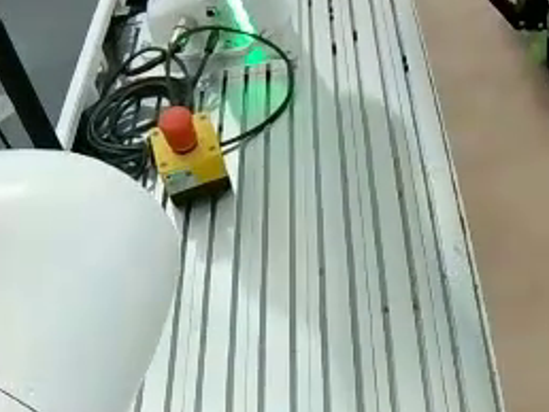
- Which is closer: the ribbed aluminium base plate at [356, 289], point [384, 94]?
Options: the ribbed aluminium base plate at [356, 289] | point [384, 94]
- the ribbed aluminium base plate at [356, 289]
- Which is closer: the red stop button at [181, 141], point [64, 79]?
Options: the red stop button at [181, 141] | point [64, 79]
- the red stop button at [181, 141]
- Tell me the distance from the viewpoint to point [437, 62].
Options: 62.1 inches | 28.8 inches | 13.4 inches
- 28.8 inches
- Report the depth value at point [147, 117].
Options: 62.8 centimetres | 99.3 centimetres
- 99.3 centimetres
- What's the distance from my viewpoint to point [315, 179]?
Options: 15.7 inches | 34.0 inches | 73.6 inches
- 34.0 inches
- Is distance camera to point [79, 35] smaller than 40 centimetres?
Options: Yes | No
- No
